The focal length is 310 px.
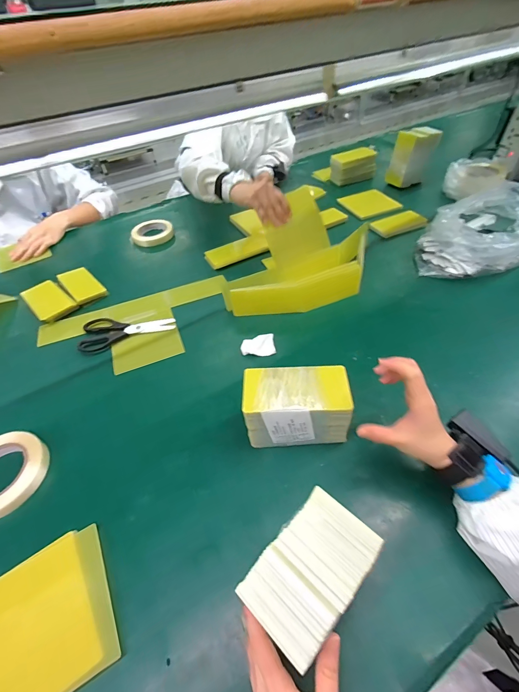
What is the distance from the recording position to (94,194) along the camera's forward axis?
3.310ft

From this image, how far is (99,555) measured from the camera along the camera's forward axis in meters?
0.373

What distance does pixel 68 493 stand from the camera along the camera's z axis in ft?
1.499

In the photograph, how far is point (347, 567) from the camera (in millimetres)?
244

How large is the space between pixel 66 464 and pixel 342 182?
108.4 cm

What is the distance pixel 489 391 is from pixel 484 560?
0.269 metres

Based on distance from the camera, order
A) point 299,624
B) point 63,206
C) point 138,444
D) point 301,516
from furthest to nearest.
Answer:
point 63,206
point 138,444
point 301,516
point 299,624

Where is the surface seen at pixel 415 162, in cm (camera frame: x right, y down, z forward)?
(47.8, -56.3, 95.7)

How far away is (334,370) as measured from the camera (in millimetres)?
417

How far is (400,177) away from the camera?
984 millimetres

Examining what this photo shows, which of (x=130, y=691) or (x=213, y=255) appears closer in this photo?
(x=130, y=691)

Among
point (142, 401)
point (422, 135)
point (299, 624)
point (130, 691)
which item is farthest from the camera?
point (422, 135)

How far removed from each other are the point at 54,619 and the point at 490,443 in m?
0.533

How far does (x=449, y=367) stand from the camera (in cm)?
53.9

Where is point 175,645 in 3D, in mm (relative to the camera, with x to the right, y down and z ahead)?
(-87, 310, 322)

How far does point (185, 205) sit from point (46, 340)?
593 millimetres

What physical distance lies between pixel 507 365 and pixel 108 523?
2.196ft

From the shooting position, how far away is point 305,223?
685mm

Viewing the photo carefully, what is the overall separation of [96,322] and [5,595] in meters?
0.456

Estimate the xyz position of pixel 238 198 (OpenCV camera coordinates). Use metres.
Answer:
(-0.046, -0.317, 0.668)

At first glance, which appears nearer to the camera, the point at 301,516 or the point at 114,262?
the point at 301,516

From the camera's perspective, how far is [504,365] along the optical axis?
53.3 cm

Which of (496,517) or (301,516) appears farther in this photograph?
(496,517)
